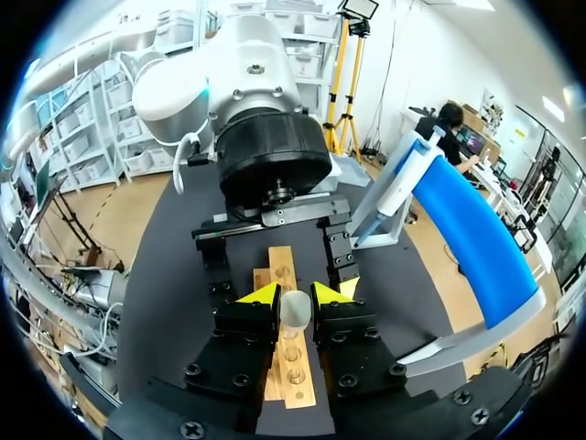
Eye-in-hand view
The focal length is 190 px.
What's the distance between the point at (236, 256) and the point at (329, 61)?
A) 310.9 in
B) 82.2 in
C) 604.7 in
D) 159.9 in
B
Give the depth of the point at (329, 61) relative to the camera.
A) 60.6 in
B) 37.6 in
A
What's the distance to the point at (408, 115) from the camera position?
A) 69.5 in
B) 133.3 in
A
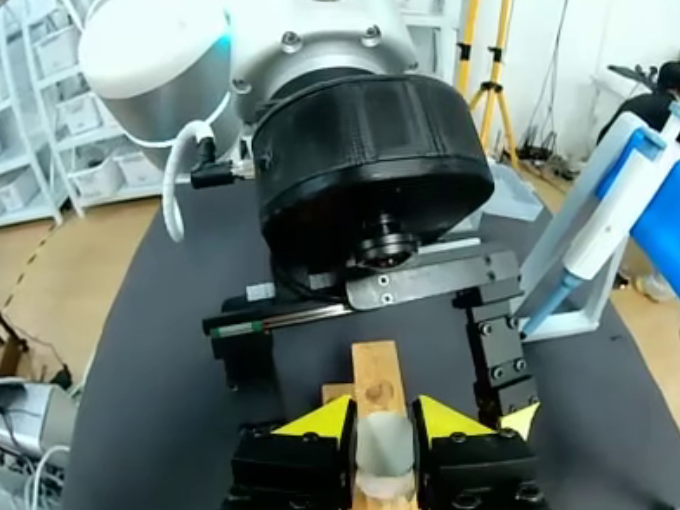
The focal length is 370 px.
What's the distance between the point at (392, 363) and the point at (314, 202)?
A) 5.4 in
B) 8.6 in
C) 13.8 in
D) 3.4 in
B
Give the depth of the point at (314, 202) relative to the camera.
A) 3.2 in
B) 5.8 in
A
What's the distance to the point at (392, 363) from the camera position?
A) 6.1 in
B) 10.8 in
B
